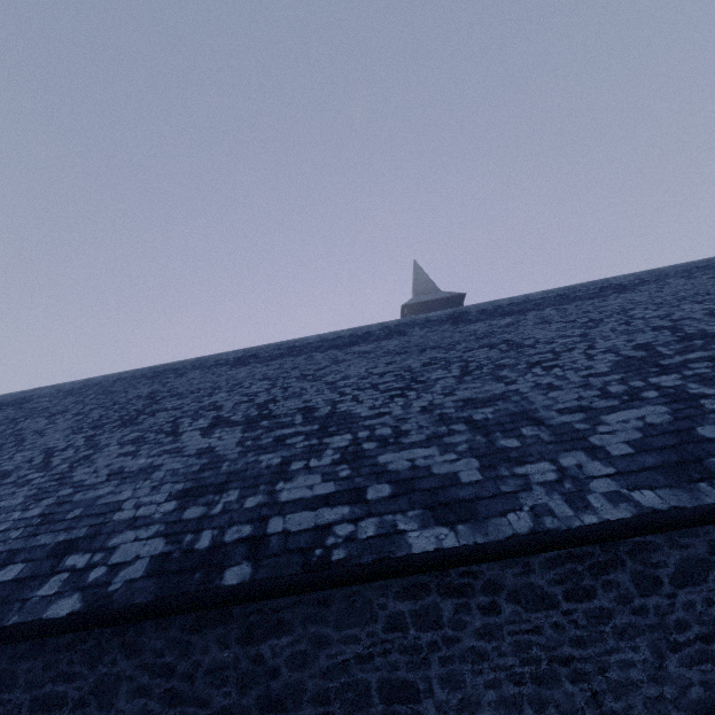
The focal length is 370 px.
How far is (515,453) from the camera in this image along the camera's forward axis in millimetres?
5211

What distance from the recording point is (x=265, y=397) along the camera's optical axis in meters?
8.75

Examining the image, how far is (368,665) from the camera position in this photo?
380 centimetres

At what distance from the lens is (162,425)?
8255 millimetres

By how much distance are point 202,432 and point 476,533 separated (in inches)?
225

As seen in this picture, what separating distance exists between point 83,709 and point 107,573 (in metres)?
1.26

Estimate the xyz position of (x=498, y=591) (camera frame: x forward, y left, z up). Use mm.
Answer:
(3920, -1497, -2489)

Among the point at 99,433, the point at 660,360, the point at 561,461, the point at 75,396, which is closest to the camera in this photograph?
the point at 561,461

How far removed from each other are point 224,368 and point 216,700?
8796 mm

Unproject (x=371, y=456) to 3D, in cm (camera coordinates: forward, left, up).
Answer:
(575, -21, -155)

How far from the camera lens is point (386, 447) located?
592cm

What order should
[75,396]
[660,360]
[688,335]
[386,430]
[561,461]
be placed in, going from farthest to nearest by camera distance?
[75,396] → [688,335] → [660,360] → [386,430] → [561,461]

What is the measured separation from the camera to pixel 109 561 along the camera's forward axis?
4724 mm

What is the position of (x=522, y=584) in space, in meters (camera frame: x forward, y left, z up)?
(3.92, -1.75, -2.42)

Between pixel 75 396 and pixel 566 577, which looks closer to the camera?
pixel 566 577

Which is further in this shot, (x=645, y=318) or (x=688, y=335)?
(x=645, y=318)

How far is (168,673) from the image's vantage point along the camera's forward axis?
12.9 feet

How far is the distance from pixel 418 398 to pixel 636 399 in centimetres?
354

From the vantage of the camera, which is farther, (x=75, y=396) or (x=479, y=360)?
(x=75, y=396)

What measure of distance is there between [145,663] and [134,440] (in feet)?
15.6

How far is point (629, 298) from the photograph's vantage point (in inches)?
413

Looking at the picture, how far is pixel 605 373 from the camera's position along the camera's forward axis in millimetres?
6821

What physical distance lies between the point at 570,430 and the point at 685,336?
14.4 feet
